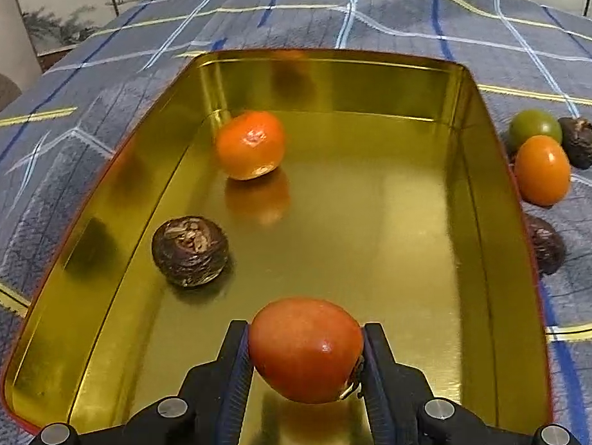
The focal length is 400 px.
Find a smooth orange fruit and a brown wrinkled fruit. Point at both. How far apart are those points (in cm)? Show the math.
Smooth orange fruit: pixel (542, 169), depth ≈ 18.3 cm
Brown wrinkled fruit: pixel (191, 252), depth ≈ 16.6 cm
Offset across the image ≈ 18.1 cm
Depth offset = 18.3 - 16.6 = 1.7 cm
Total distance = sqrt(offset across the image^2 + depth offset^2) = sqrt(18.1^2 + 1.7^2) = 18.2 cm
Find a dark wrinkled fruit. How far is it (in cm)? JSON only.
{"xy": [545, 243], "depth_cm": 15.3}
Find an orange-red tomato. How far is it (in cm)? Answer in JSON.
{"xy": [306, 358], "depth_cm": 9.7}
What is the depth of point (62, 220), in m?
0.18
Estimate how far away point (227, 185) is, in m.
0.22
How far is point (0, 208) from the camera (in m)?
0.19
